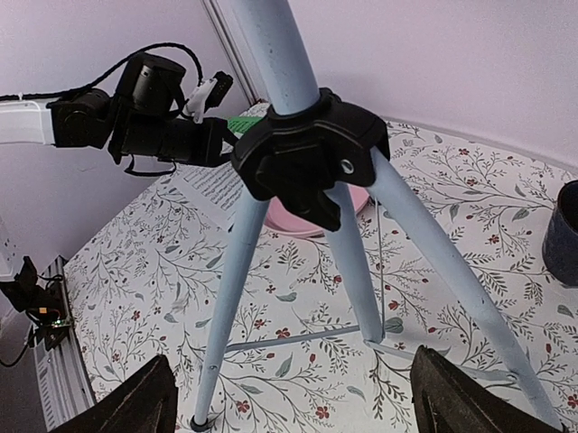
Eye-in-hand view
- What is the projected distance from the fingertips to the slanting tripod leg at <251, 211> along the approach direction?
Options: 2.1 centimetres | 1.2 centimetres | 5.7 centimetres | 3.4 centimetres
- 5.7 centimetres
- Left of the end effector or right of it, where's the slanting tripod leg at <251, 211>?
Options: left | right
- left
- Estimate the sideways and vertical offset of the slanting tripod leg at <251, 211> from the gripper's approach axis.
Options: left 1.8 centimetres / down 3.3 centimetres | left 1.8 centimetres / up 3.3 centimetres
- left 1.8 centimetres / up 3.3 centimetres
